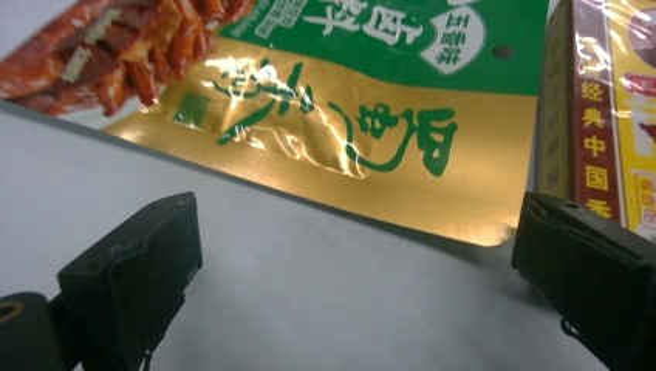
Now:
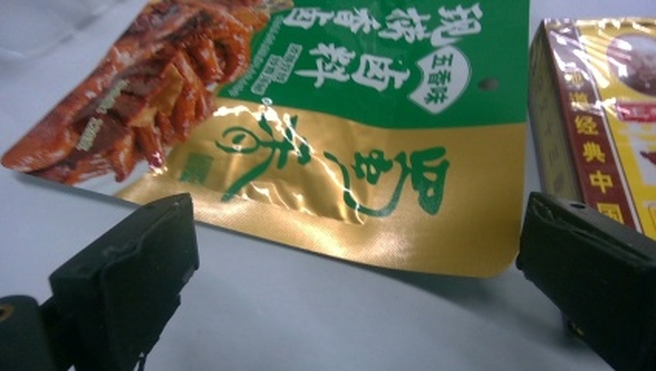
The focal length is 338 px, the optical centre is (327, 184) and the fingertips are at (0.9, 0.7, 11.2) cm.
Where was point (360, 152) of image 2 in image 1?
[365, 105]
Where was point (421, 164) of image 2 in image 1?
[428, 124]
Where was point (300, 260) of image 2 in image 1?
[297, 210]
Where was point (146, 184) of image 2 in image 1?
[137, 121]
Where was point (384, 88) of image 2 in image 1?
[395, 43]
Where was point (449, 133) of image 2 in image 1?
[459, 96]
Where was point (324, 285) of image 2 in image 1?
[320, 235]
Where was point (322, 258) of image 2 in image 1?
[319, 209]
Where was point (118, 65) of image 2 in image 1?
out of view
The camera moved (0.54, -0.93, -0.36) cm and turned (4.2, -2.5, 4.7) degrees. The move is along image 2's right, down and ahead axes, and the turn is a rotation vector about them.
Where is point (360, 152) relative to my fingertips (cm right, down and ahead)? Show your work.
Same point in image 1: (365, 105)
Lens distortion: small
Corrected for the turn = (365, 105) rotated by (-4.2, 2.5, -4.7) degrees = (374, 127)
Disparity in y = 127 − 152 = -25 px
Pixels from centre = 127 − 184 = -57 px
Depth = (focal length × move down − pixels from centre × move ahead) / disparity = (338 × (-0.93) − (-57) × (-0.36)) / (-25) = (-314.34 − 20.52) / (-25) = -334.86 / (-25) = 13.4 cm
Right of the camera = (x − centre x) × depth / focal length = (360 − 327) × 13.4 / 338 = 1.3 cm
Down from the camera = (y − centre y) × depth / focal length = (152 − 184) × 13.4 / 338 = -1.3 cm
Offset = (right, down, depth) − fingertips = (1.3, -1.3, 13.4) − (0.9, 0.7, 11.2) = (0.4, -2.0, 2.2) cm
Is that point where the fingertips would close? no
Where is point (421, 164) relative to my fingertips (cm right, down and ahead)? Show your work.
Same point in image 1: (428, 124)
Lens distortion: small
Corrected for the turn = (428, 124) rotated by (-4.2, 2.5, -4.7) degrees = (439, 140)
Disparity in y = 140 − 164 = -24 px
Pixels from centre = 140 − 184 = -44 px
Depth = (focal length × move down − pixels from centre × move ahead) / disparity = (338 × (-0.93) − (-44) × (-0.36)) / (-24) = (-314.34 − 15.84) / (-24) = -330.18 / (-24) = 13.8 cm
Right of the camera = (x − centre x) × depth / focal length = (421 − 327) × 13.8 / 338 = 3.8 cm
Down from the camera = (y − centre y) × depth / focal length = (164 − 184) × 13.8 / 338 = -0.8 cm
Offset = (right, down, depth) − fingertips = (3.8, -0.8, 13.8) − (0.9, 0.7, 11.2) = (2.9, -1.5, 2.6) cm
Is that point where the fingertips would close? no
